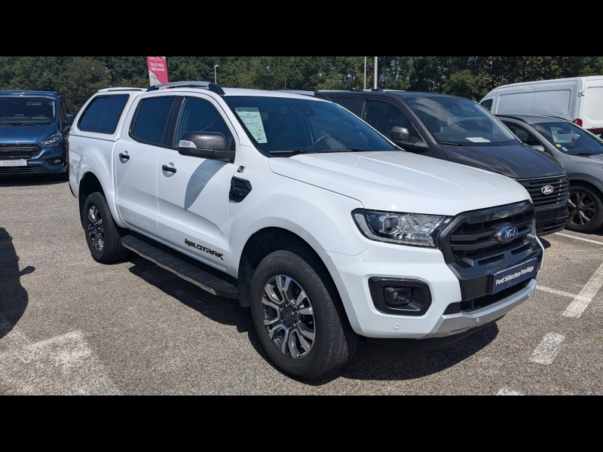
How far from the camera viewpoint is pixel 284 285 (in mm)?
3170

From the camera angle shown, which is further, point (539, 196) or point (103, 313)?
point (539, 196)

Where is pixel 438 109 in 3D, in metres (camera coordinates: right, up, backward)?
(1.88, 1.60, -6.91)

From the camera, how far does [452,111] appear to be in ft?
23.0

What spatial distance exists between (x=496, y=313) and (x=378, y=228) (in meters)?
0.91

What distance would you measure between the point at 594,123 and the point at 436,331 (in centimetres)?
1026

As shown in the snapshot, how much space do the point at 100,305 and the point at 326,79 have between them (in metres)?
60.4

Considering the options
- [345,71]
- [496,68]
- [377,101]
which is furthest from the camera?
[345,71]

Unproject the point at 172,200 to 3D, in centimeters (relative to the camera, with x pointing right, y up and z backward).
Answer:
(-108, 22, -422)

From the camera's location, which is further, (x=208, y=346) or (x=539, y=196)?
(x=539, y=196)

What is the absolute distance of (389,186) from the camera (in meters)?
2.96

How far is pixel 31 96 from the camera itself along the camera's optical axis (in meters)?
12.3

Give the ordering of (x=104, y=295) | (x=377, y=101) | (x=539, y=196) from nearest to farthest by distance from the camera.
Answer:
(x=104, y=295)
(x=539, y=196)
(x=377, y=101)

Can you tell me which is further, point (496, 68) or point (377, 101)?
point (496, 68)

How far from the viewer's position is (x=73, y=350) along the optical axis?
3.67 metres

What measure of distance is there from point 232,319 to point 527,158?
428cm

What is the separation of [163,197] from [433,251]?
250cm

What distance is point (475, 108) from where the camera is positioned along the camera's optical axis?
24.2ft

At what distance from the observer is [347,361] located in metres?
3.06

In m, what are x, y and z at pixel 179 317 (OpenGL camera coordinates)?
(-1.03, -0.78, -4.28)

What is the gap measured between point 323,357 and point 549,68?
40.0 metres

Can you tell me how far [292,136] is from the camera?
3.92 m

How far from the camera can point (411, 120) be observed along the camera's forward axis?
6555 millimetres
